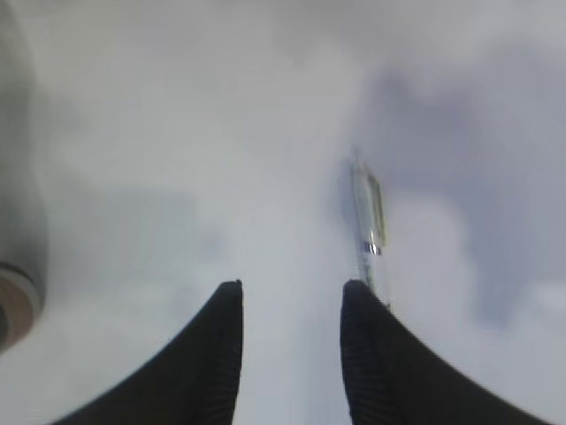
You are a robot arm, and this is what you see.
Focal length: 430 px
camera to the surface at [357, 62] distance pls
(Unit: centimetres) 26.3 cm.
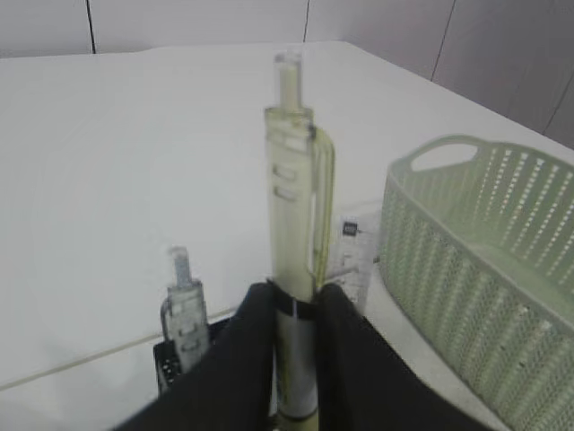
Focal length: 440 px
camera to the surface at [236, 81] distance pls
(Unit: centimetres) 66.1 cm.
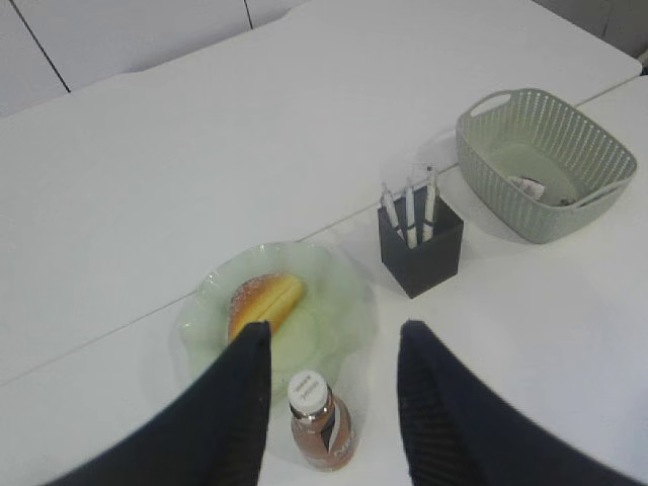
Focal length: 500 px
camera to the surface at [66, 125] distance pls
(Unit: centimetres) 95.4 cm.
